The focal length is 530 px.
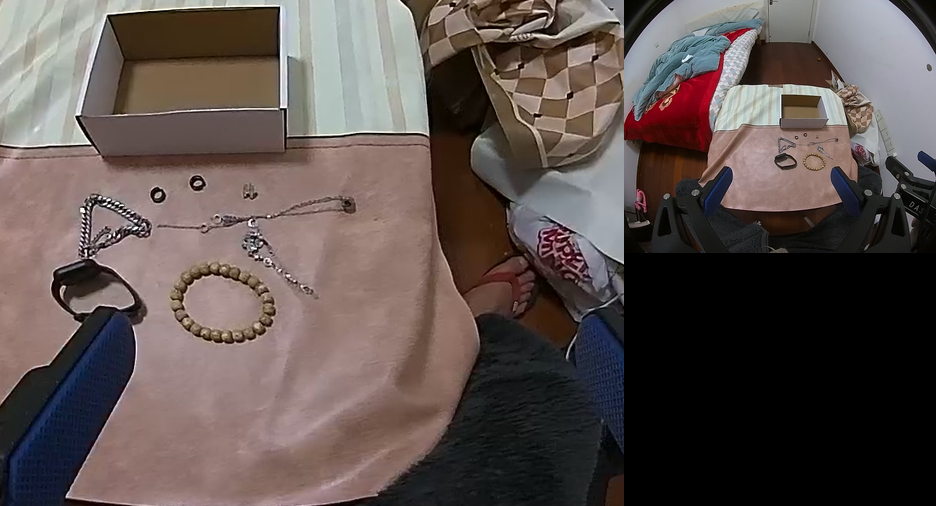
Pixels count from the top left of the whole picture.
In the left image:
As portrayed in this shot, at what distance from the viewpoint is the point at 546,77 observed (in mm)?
812

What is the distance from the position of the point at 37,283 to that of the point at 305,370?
24.7 cm

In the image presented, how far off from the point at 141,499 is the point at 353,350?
0.702 ft

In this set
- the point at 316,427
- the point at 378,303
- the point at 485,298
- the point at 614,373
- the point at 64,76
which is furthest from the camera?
the point at 485,298

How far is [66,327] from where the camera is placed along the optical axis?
16.44 inches

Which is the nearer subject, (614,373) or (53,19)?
(614,373)

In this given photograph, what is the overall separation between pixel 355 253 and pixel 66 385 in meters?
0.374

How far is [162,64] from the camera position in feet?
1.660

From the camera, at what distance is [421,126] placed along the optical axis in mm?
494

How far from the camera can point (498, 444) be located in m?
0.342

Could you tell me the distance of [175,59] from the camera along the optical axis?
1.669ft

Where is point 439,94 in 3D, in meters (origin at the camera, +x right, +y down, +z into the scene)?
(0.246, -0.305, 0.965)

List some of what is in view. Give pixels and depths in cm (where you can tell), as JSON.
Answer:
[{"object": "open cardboard box", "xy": [186, 130], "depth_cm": 43.8}, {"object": "black wristband", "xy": [97, 290], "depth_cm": 43.0}, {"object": "beaded bracelet", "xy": [223, 302]}]

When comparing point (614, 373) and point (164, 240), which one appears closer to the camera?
point (614, 373)

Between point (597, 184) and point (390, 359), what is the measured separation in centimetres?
56.8

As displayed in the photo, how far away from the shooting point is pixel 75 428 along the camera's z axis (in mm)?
87

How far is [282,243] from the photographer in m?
0.450

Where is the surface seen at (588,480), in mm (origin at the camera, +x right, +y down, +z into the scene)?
(189, 172, 314)
